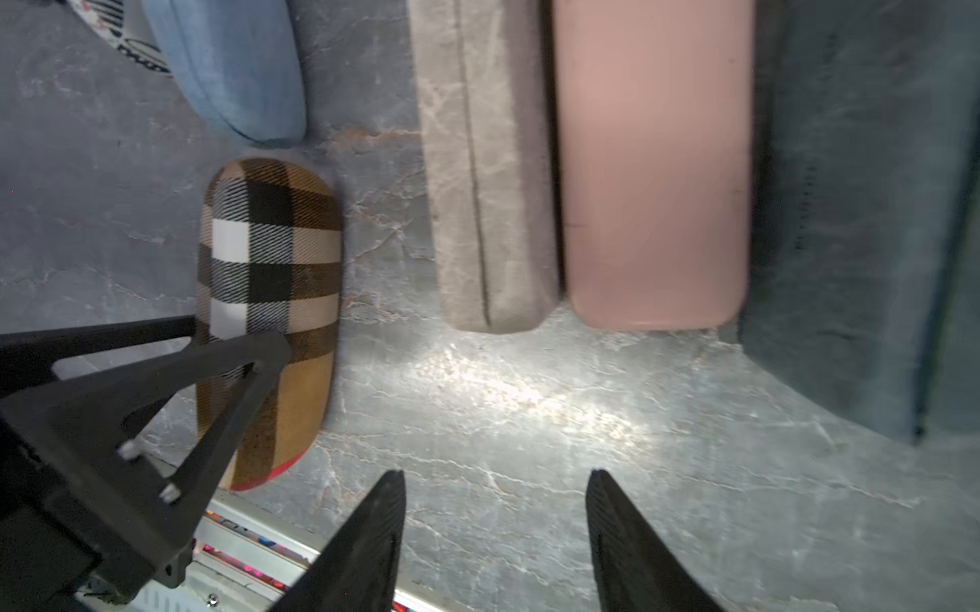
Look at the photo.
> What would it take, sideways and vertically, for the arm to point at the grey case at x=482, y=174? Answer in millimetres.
left by 4; up by 72
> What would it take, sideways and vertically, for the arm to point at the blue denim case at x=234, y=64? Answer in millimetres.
left by 105; up by 105
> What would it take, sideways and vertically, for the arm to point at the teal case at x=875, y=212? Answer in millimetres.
right by 108; up by 64
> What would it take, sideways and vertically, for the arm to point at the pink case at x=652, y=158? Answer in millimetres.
right by 59; up by 74
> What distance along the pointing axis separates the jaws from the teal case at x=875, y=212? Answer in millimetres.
35
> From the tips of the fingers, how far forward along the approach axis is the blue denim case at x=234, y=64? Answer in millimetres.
100
